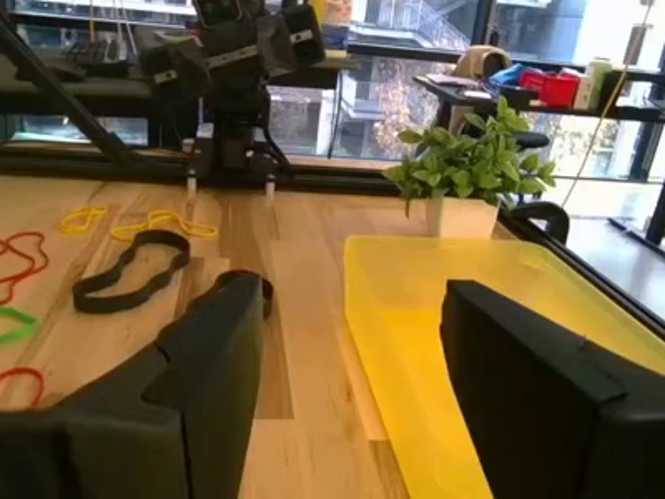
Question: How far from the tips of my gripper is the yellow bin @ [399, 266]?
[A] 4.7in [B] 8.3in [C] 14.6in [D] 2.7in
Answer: C

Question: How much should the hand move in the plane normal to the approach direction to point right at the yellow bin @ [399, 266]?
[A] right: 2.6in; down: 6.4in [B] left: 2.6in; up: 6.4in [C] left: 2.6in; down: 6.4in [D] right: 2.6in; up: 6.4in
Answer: A

